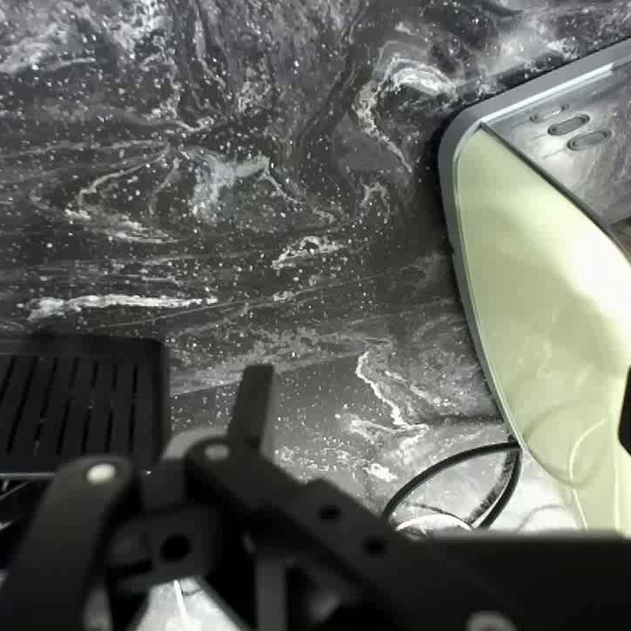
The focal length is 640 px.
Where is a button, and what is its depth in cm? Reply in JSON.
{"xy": [576, 121], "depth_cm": 28.6}
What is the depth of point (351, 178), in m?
0.346
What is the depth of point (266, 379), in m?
0.146
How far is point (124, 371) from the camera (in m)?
0.347
